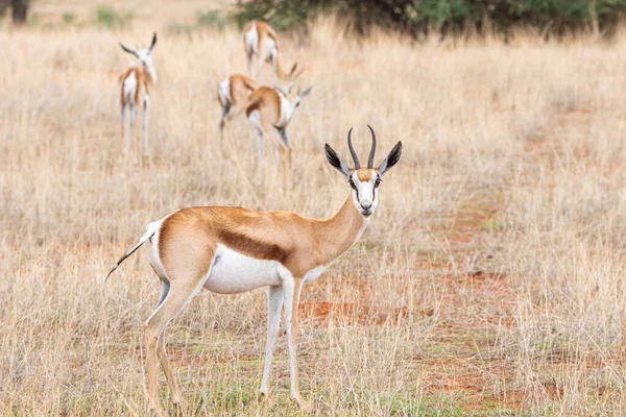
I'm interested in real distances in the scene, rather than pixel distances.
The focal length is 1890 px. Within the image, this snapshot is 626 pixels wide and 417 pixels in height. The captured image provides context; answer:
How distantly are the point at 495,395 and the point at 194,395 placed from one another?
1.35 metres

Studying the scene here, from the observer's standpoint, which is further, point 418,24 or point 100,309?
point 418,24

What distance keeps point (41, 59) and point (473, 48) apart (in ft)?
21.6

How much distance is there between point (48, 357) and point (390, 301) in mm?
2741

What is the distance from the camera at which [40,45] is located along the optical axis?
29.5 meters

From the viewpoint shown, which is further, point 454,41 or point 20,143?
point 454,41

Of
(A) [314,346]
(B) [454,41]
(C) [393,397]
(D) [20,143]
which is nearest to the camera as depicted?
(C) [393,397]

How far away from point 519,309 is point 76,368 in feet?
7.63

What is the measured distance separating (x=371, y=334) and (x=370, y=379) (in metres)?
1.36

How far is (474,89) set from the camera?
23500 millimetres

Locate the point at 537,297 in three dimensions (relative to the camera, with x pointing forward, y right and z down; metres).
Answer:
(10.85, 1.29, 0.51)

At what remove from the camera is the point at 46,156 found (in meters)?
17.2

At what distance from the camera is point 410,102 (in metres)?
21.7

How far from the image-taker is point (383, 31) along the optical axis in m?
33.0

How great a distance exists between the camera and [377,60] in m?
26.7

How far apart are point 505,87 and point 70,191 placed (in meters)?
9.46

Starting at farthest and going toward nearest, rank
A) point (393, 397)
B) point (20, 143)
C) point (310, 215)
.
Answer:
point (20, 143) → point (310, 215) → point (393, 397)

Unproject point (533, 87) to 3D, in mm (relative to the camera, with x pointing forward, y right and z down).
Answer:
(23625, 2759, -1520)

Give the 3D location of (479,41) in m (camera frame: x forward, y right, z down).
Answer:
(31.44, 2.77, -2.79)

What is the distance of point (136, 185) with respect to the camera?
15531mm

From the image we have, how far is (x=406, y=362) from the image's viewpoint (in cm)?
871

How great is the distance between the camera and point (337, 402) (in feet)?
25.3

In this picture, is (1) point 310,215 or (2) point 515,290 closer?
(2) point 515,290
